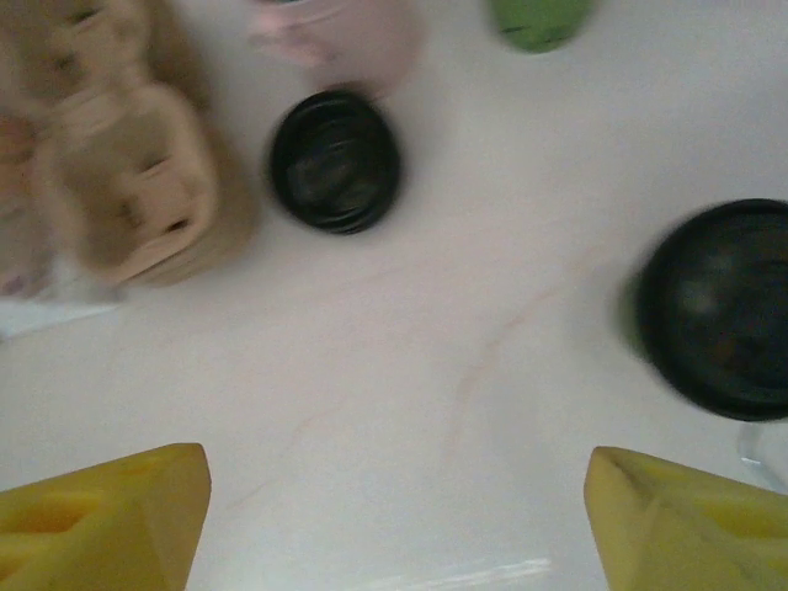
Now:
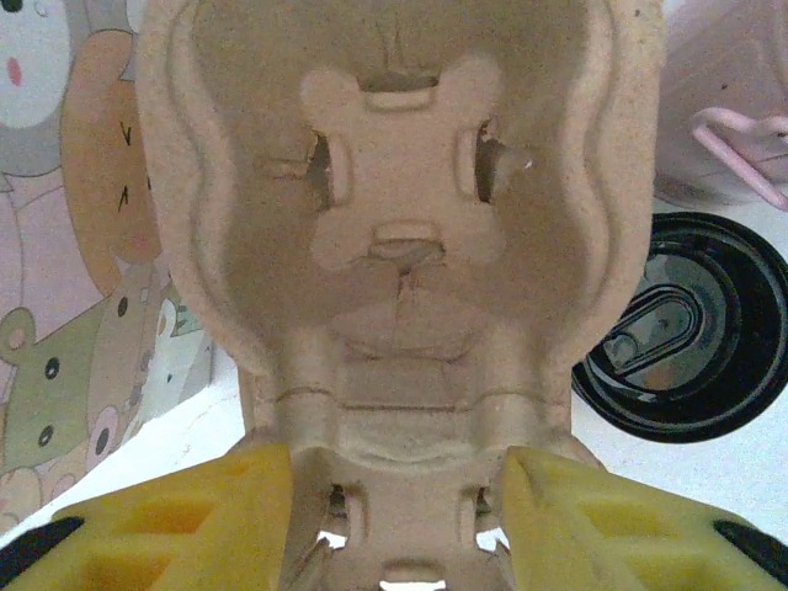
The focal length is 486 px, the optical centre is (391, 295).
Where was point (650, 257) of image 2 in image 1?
[319, 132]
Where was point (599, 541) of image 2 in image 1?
on the gripper
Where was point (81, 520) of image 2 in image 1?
on the gripper
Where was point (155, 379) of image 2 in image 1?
[59, 274]
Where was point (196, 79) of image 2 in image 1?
out of view
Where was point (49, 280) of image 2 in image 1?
out of view
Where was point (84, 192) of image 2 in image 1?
out of view
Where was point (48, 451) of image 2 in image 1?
out of view
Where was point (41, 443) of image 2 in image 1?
out of view
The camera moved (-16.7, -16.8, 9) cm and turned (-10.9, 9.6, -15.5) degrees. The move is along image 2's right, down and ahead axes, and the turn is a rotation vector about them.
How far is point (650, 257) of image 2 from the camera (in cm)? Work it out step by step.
Same point in image 1: (319, 132)
Lens distortion: small
With the camera's turn undone = (319, 132) rotated by (10.9, -9.6, 15.5) degrees = (289, -14)
Parallax in x = 289 − 650 = -361 px
Pixels from centre = 289 − 391 = -102 px
Depth = (focal length × move right − pixels from centre × move ahead) ÷ parallax = (486 × (-16.7) − (-102) × 9) ÷ (-361) = (-8116.2 − (-918)) ÷ (-361) = -7198.2 ÷ (-361) = 19.9 cm
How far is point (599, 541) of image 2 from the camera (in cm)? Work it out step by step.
Same point in image 1: it moves with the camera, so can't triangulate
Depth ≈ 6.0 cm
